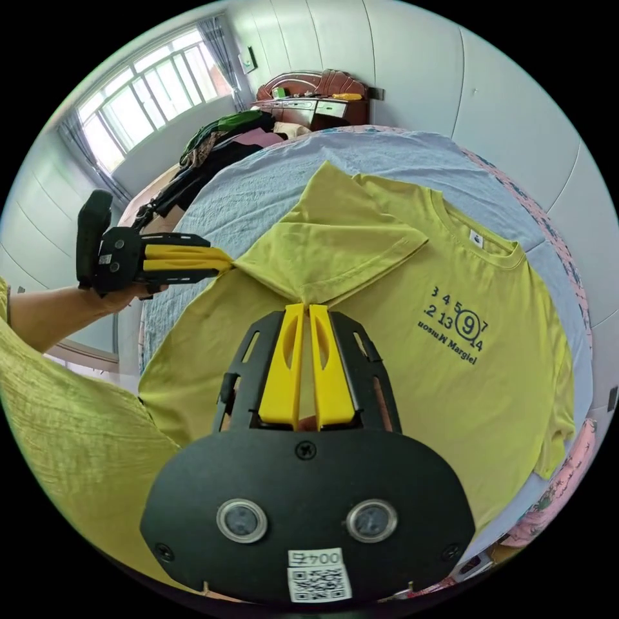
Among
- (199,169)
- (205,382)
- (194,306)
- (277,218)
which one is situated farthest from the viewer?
(199,169)

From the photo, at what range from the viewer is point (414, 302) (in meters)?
0.208

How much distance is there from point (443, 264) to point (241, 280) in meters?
0.303

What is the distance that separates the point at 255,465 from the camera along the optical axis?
4.0 cm

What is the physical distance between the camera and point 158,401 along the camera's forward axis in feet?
0.677

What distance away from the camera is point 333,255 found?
0.232 metres

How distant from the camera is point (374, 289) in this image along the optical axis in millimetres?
222

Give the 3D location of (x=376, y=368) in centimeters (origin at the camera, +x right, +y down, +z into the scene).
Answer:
(2.9, 2.4, 7.6)

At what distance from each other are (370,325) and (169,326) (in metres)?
0.325

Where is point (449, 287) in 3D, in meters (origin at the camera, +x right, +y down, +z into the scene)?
(0.194, -0.037, 0.207)

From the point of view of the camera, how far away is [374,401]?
63 mm

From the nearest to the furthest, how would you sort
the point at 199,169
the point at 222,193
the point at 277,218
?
the point at 277,218 < the point at 222,193 < the point at 199,169

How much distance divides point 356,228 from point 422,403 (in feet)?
0.791

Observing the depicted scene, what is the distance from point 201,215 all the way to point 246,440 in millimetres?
483

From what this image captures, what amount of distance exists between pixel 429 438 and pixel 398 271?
0.698 ft

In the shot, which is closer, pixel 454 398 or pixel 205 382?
pixel 454 398

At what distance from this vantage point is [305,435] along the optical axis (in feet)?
0.160

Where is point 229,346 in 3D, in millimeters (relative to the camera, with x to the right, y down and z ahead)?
(-107, 42, 221)

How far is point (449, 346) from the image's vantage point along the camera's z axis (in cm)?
18.2

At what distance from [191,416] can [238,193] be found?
46.4 centimetres

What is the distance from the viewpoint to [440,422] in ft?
0.503

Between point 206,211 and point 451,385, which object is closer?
point 451,385

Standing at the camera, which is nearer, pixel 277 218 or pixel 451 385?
pixel 451 385
